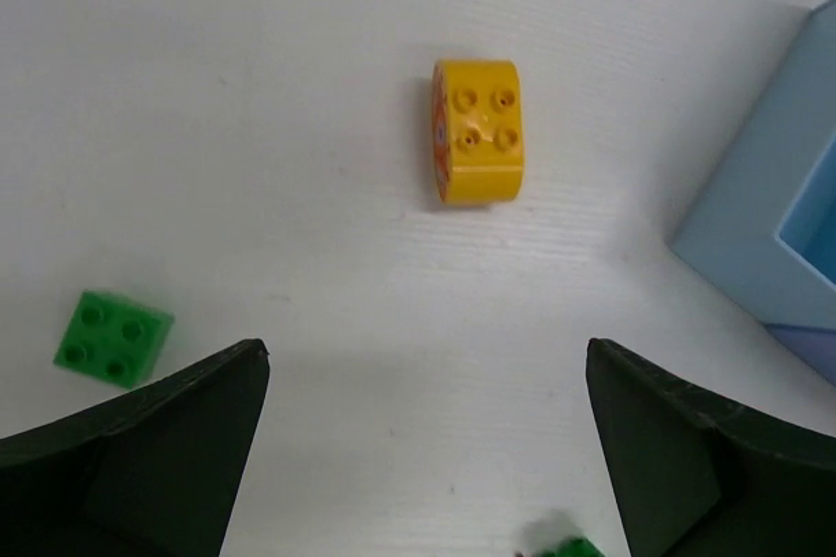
From the camera's perspective, if the gripper moves sideways to knock the dark green brick at 114,339 aside, is the gripper side closest to the dark green brick at 114,339 its left or right?
left
Coming at the dark green brick at 114,339 from the same side as the yellow-orange lego at 475,92: is that the right or left in the camera image?
right
